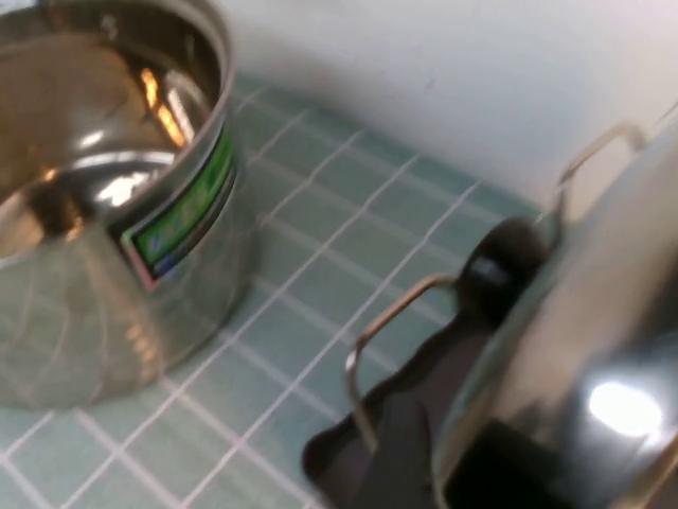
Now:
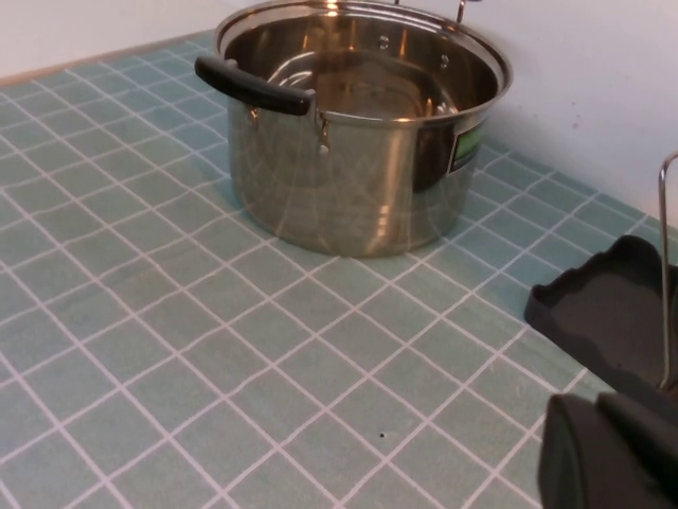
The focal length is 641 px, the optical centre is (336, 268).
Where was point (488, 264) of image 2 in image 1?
[279, 374]
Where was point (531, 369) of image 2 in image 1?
out of view
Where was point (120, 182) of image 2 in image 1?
out of view
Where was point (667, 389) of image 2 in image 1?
out of view
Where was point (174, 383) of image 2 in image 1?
out of view
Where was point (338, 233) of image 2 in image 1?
[36, 385]
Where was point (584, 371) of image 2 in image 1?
out of view
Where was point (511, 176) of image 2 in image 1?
[344, 186]
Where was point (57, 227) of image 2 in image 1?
out of view
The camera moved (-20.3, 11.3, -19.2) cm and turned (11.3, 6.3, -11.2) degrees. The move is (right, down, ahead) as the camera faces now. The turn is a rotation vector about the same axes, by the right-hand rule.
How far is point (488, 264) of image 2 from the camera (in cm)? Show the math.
In image 1: (279, 374)
Lens distortion: small
Without the rotation = (279, 374) rotated by (-11.3, -6.3, 11.2) degrees = (168, 491)
Parallax in x = 168 − 488 = -320 px
Pixels from centre = 168 − 336 = -168 px
Depth = (focal length × move right − pixels from centre × move ahead) ÷ parallax = (641 × (-20.3) − (-168) × (-19.2)) ÷ (-320) = (-13012.3 − 3225.6) ÷ (-320) = -16237.9 ÷ (-320) = 50.7 cm
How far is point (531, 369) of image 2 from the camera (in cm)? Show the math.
In image 1: out of view, so can't triangulate
Estimated depth ≈ 43.2 cm
